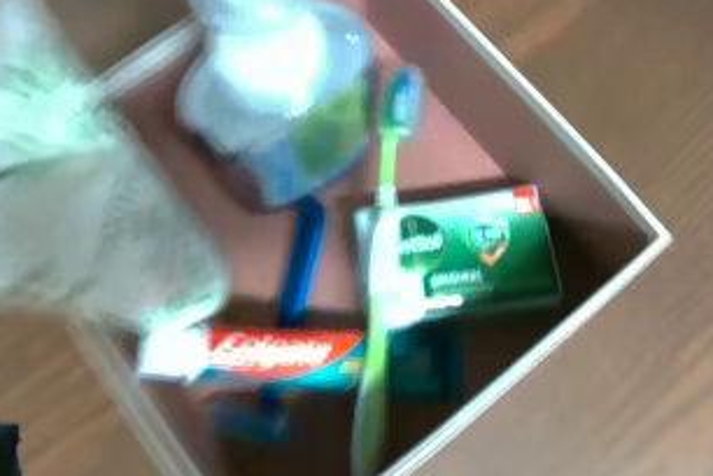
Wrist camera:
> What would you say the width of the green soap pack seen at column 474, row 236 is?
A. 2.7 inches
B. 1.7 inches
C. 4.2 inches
A.
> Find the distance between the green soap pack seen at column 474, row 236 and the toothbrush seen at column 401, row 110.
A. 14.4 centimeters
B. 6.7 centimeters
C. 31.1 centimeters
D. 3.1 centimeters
B.
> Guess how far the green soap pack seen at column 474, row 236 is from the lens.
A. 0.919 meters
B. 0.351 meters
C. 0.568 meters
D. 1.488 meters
B.
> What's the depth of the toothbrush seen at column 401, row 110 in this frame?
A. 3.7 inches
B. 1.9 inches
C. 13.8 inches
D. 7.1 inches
C.
